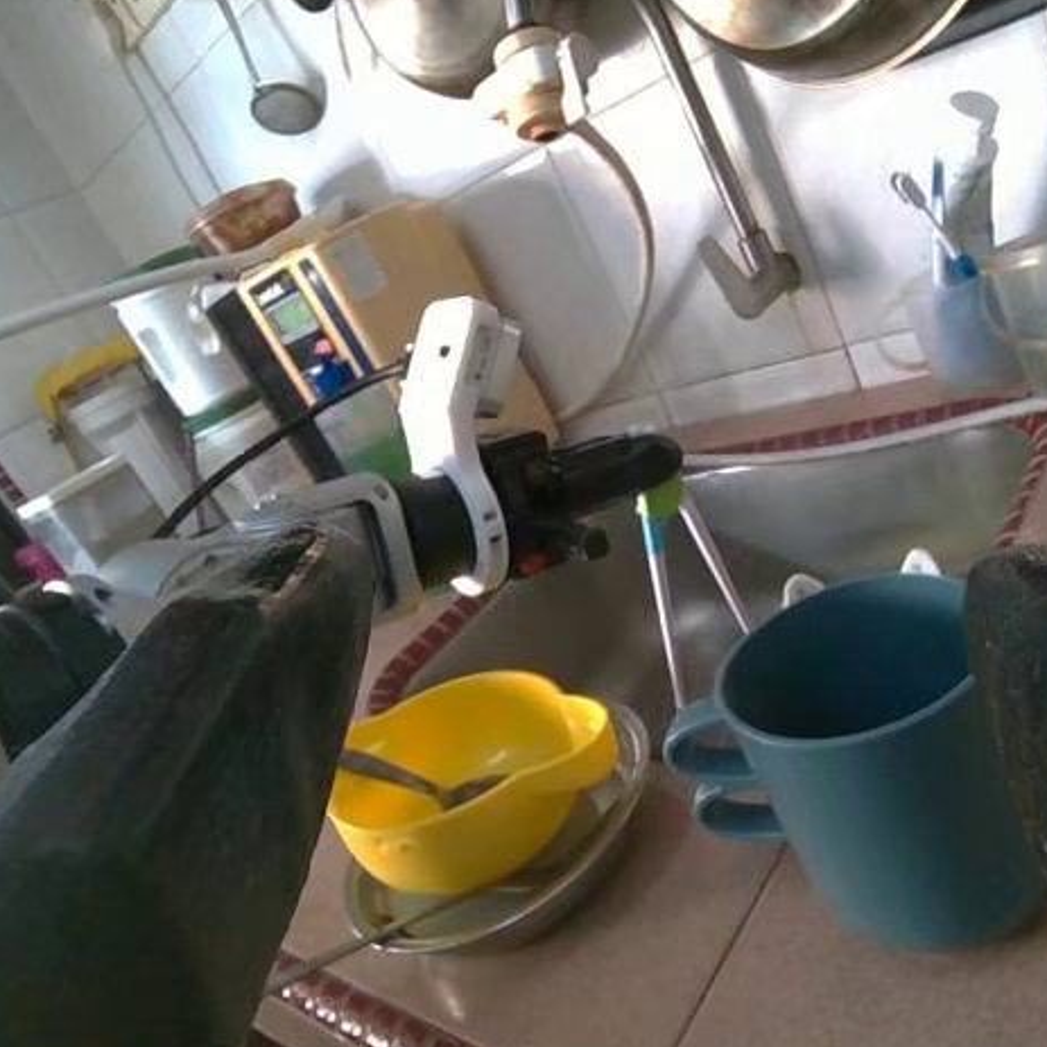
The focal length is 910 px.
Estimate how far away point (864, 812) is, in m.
0.242
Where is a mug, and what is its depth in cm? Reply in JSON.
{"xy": [914, 864], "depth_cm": 24.7}
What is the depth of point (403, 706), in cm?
43.0
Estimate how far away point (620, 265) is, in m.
0.794
